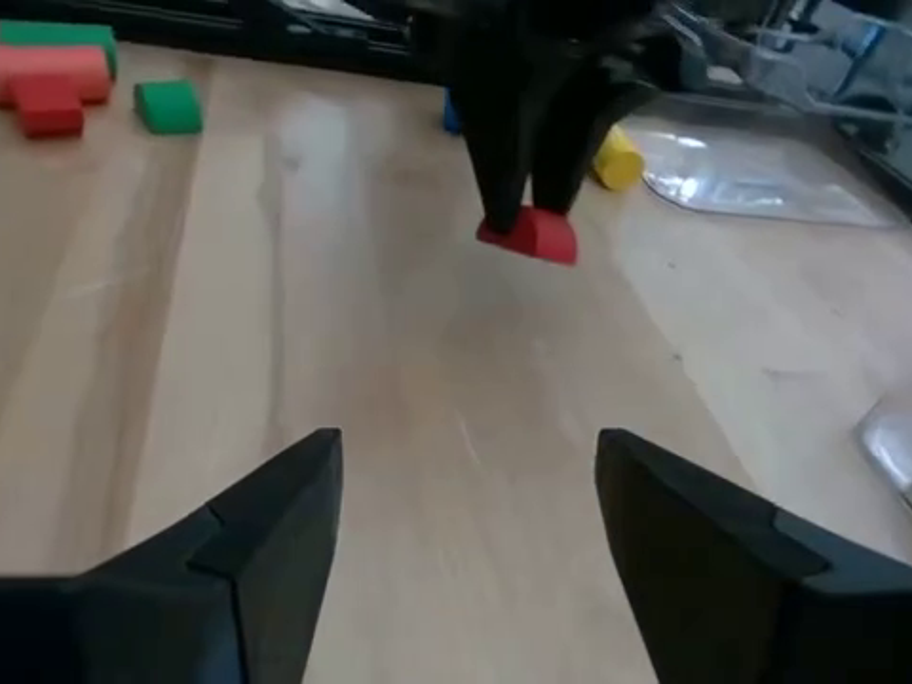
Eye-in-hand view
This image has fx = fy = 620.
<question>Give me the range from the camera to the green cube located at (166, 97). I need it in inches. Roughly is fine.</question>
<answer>14 in.</answer>
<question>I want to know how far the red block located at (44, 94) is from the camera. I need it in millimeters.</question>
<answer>328 mm.</answer>
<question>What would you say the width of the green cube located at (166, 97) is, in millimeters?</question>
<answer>36 mm.</answer>
